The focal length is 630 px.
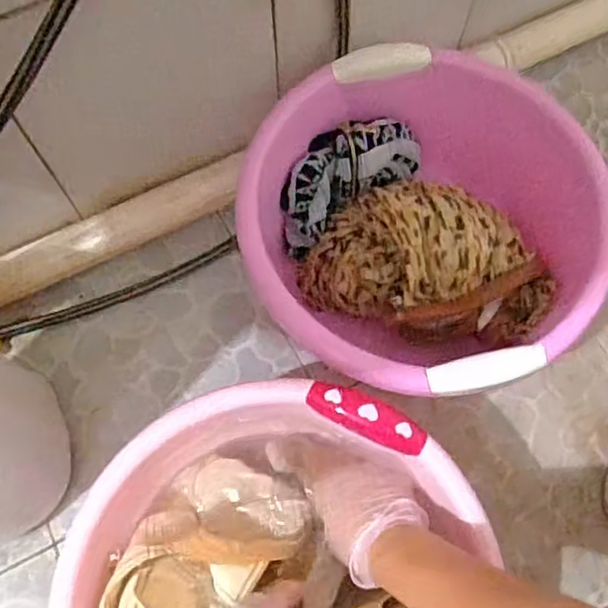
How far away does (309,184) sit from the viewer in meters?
0.651

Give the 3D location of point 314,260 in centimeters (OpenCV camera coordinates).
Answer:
(1.1, -4.5, 65.8)

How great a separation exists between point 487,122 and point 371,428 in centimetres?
32.9

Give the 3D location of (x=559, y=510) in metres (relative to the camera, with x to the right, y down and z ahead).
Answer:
(0.252, 0.203, 0.621)

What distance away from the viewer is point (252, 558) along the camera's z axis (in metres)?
0.502

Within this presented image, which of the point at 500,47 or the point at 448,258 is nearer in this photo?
the point at 448,258

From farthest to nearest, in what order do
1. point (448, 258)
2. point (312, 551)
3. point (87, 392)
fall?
point (87, 392)
point (448, 258)
point (312, 551)

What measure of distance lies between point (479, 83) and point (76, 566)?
55.0cm

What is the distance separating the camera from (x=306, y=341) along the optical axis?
55.1 centimetres

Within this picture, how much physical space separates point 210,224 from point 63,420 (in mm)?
260

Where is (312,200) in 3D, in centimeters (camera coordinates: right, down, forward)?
(0.9, -10.8, 65.7)

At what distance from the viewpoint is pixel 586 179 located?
0.574 meters

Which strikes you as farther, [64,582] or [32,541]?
[32,541]

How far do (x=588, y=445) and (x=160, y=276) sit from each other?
0.489m

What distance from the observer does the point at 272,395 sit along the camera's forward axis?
51.6 centimetres

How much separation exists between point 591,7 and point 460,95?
0.319 m

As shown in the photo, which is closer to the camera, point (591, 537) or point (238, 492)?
point (238, 492)

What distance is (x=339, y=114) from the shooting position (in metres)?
0.648

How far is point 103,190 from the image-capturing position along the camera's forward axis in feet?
2.268

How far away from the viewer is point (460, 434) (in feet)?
2.135

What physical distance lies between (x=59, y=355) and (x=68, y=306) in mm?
59

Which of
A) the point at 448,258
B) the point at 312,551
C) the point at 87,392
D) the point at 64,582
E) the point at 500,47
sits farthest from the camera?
the point at 500,47

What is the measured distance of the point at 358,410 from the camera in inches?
19.96
